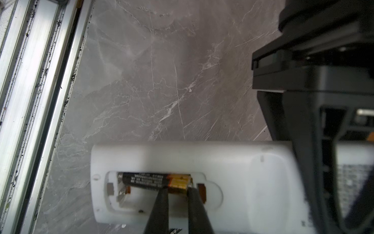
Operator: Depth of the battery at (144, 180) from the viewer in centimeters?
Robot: 10.5 centimeters
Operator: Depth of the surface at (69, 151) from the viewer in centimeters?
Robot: 24.9 centimeters
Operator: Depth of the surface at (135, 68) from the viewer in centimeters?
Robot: 28.4 centimeters
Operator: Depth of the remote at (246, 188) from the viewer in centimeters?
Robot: 9.6 centimeters
